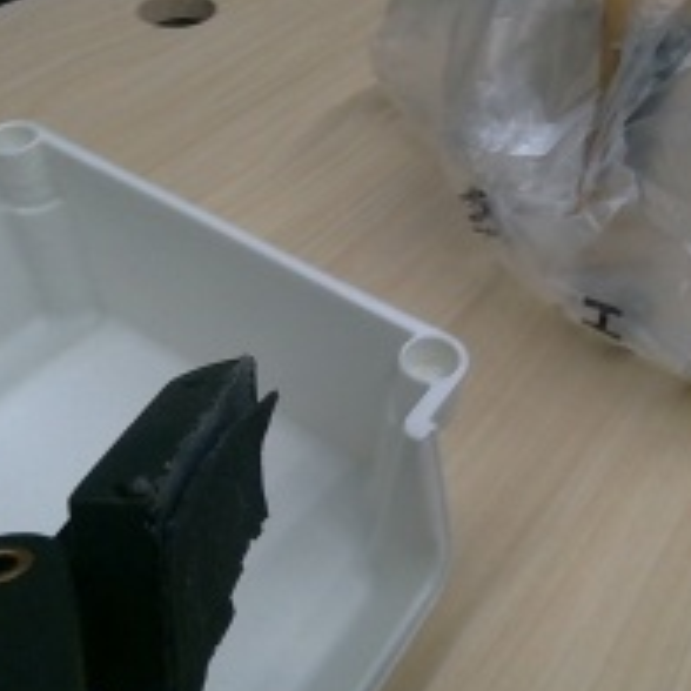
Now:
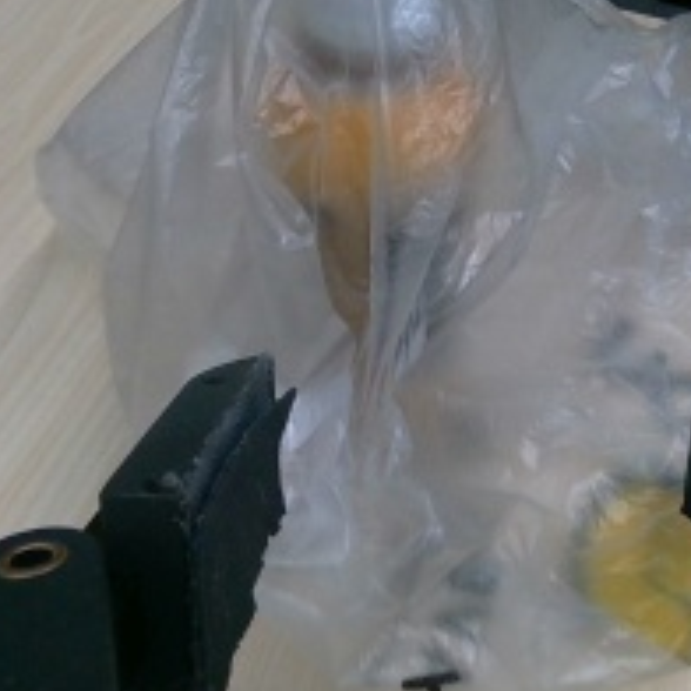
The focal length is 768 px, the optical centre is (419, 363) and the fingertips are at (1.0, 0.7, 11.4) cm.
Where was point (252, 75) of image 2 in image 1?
out of view
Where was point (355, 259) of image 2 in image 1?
[618, 28]
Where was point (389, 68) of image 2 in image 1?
out of view
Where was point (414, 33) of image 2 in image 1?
out of view
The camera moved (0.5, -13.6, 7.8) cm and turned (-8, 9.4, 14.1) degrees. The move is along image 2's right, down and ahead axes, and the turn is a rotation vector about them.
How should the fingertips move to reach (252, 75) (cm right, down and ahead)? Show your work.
Match in image 1: out of view, so can't triangulate
Estimated depth ≈ 16.1 cm
Right of the camera = (x − centre x) × depth / focal length = (252 − 419) × 16.1 / 768 = -3.5 cm
Down from the camera = (y − centre y) × depth / focal length = (75 − 363) × 16.1 / 768 = -6.0 cm
Offset = (right, down, depth) − fingertips = (-3.5, -6.0, 16.1) − (1.0, 0.7, 11.4) = (-4.5, -6.7, 4.7) cm
Would closing now pinch that exact spot? no
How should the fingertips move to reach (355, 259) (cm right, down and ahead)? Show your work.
Match in image 1: (618, 28)
Lens distortion: small
Without the rotation = (618, 28) rotated by (8, -9.4, -14.1) degrees = (394, -126)
Shift in y = -126 − 259 = -385 px
Pixels from centre = -126 − 363 = -489 px
Depth = (focal length × move down − pixels from centre × move ahead) / shift = (768 × (-13.6) − (-489) × 7.8) / (-385) = (-10444.8 − (-3814.2)) / (-385) = -6630.6 / (-385) = 17.2 cm
Right of the camera = (x − centre x) × depth / focal length = (355 − 419) × 17.2 / 768 = -1.4 cm
Down from the camera = (y − centre y) × depth / focal length = (259 − 363) × 17.2 / 768 = -2.3 cm
Offset = (right, down, depth) − fingertips = (-1.4, -2.3, 17.2) − (1.0, 0.7, 11.4) = (-2.4, -3.0, 5.8) cm
Would closing now pinch that exact spot? no
